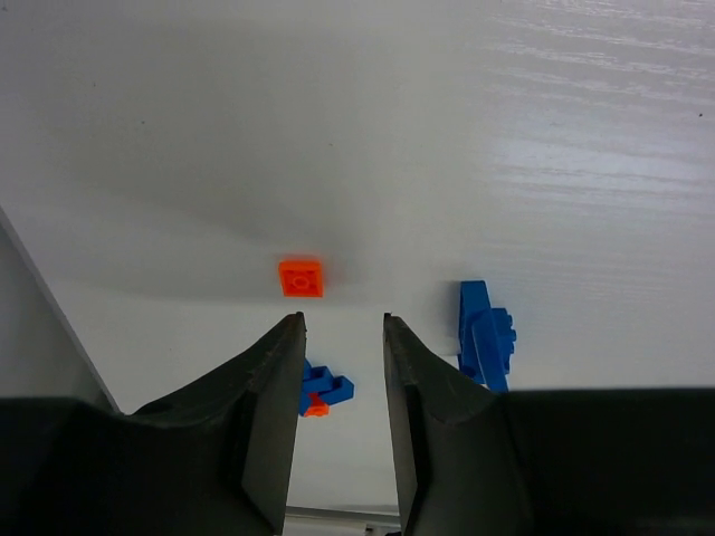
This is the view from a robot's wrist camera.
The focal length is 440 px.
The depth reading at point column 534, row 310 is 18 cm.
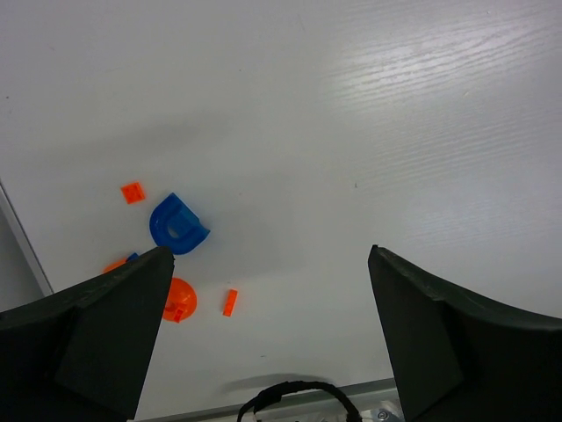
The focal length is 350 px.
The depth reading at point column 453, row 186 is 29 cm.
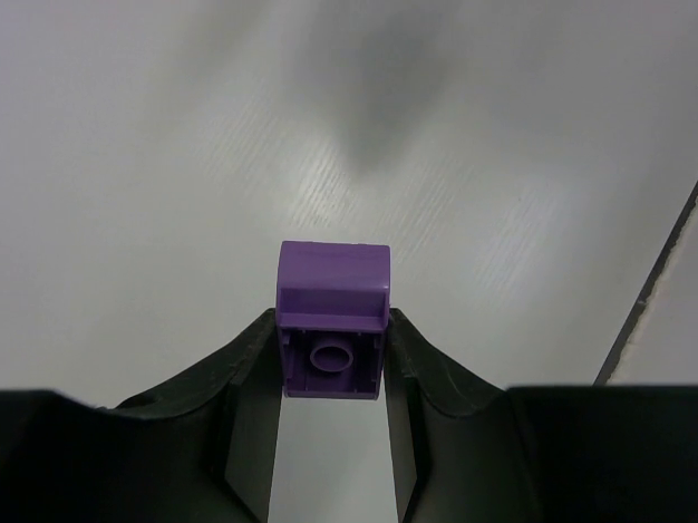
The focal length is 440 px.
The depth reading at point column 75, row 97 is 31 cm.
